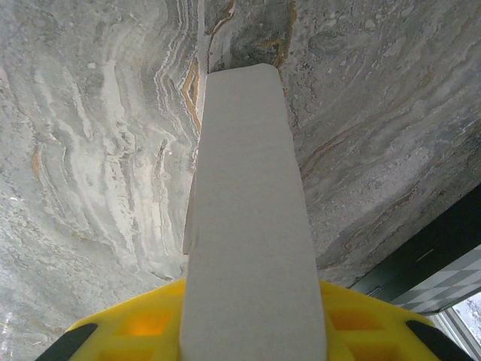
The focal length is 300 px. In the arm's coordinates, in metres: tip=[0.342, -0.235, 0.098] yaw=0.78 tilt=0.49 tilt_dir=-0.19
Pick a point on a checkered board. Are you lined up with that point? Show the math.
Checkered board: at (460, 278)
Where the gripper would land: (200, 132)
Error right in the image ≈ 0.259 m
Error up in the image ≈ -0.229 m
Image right, in the arm's axes = (cos(yaw), sin(yaw)) = (cos(0.78), sin(0.78)) = (0.711, 0.703)
Image up, in the arm's axes = (-sin(yaw), cos(yaw)) = (-0.703, 0.711)
Move = error right · image right + error up · image up = 0.259 · (0.711, 0.703) + (-0.229) · (-0.703, 0.711) = (0.345, 0.019) m
New position = tip + move = (0.342, -0.235) + (0.345, 0.019) = (0.687, -0.216) m
Distance to move = √(0.345² + 0.019²) = 0.346 m
Lined up (within 0.02 m)? 0.346 ≥ 0.02, so no
